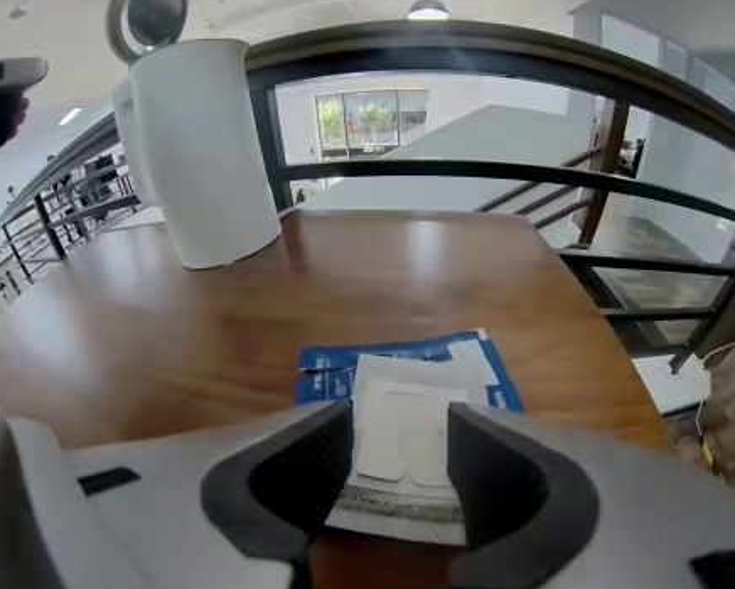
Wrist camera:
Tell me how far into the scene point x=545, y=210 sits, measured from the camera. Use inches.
68.5 inches

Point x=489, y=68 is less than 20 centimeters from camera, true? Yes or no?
No

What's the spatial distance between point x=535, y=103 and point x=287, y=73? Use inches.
159.0 inches

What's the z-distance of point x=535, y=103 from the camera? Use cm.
255.8 centimeters

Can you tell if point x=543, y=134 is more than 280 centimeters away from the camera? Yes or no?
No

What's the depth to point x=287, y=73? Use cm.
32.8 centimeters

